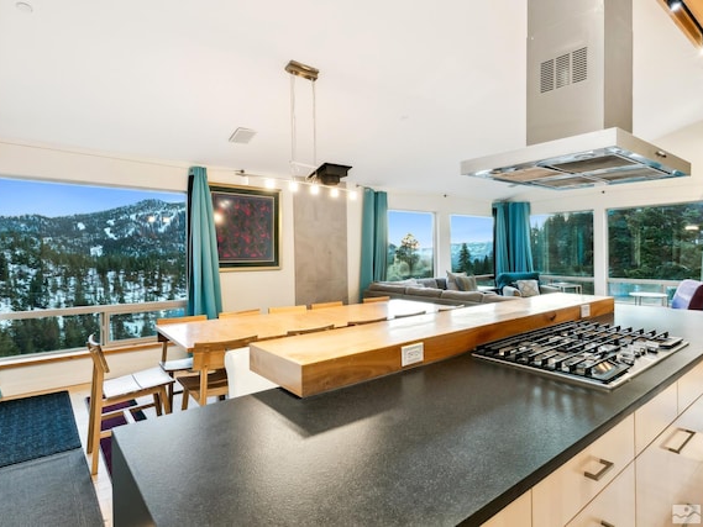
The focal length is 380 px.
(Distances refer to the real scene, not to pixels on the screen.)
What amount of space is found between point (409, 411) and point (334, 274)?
480 centimetres

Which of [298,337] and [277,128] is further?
[277,128]

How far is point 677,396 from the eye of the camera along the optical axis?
4.31 ft

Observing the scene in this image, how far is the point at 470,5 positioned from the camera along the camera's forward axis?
2.62m

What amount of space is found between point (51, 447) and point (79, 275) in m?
1.91

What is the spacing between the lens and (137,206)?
173 inches

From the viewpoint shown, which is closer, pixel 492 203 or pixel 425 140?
pixel 425 140

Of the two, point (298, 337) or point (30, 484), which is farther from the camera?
point (30, 484)

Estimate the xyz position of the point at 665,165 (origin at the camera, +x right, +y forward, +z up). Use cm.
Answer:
(152, 179, 47)

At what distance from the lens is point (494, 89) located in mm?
3840

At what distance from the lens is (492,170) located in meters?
1.94

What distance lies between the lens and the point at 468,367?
1394 mm

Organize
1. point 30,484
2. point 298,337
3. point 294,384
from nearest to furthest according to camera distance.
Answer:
point 294,384, point 298,337, point 30,484

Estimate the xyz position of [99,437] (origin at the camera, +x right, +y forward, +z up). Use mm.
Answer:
(-1580, 2383, -1094)

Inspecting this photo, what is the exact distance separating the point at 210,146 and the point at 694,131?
7.02 metres

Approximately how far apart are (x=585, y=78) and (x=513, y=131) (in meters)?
3.41

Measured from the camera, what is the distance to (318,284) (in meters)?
5.63

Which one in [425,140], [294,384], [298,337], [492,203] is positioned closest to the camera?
[294,384]

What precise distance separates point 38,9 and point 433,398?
3.12m

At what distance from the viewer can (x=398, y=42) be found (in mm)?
2907

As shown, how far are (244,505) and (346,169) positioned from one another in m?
4.82

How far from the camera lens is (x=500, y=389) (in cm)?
117

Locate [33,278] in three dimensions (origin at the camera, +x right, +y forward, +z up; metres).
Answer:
(-3.17, 3.80, -0.15)
